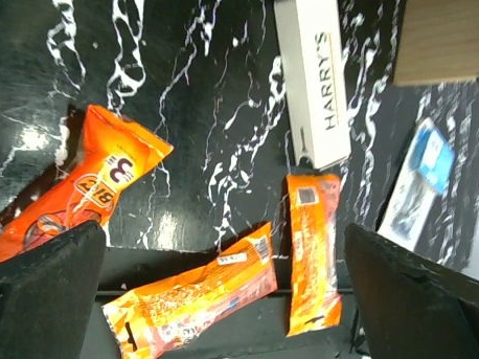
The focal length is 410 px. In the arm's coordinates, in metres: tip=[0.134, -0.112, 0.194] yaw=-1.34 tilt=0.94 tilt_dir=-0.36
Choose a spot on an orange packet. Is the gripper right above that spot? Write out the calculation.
Orange packet: at (164, 314)
Spot straight below the gripper: (90, 184)
Offset right in the picture ≈ 0.066 m
Offset up in the picture ≈ -0.117 m
Picture right, in the arm's axes = (cos(yaw), sin(yaw)) = (cos(-1.34), sin(-1.34)) = (0.229, -0.973)
Picture up, in the arm's axes = (-sin(yaw), cos(yaw)) = (0.973, 0.229)
Move = offset right × picture right + offset up × picture up = 0.066 × (0.229, -0.973) + (-0.117) × (0.973, 0.229) = (-0.099, -0.091) m
Goal = tip + move = (0.134, -0.112) + (-0.099, -0.091) = (0.035, -0.203) m
Length of the move = √((-0.099)² + (-0.091)²) = 0.134 m
Lined up (within 0.02 m)? 0.134 ≥ 0.02, so no
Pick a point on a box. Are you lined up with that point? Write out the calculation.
Box: at (306, 18)
Spot straight below the gripper: (90, 184)
Offset right in the picture ≈ 0.208 m
Offset up in the picture ≈ 0.141 m
Picture right, in the arm's axes = (cos(yaw), sin(yaw)) = (cos(-1.34), sin(-1.34)) = (0.229, -0.973)
Picture up, in the arm's axes = (-sin(yaw), cos(yaw)) = (0.973, 0.229)
Move = offset right × picture right + offset up × picture up = 0.208 × (0.229, -0.973) + 0.141 × (0.973, 0.229) = (0.185, -0.170) m
Goal = tip + move = (0.134, -0.112) + (0.185, -0.170) = (0.319, -0.282) m
Length of the move = √(0.185² + (-0.170)²) = 0.251 m
Lined up (within 0.02 m)? 0.251 ≥ 0.02, so no
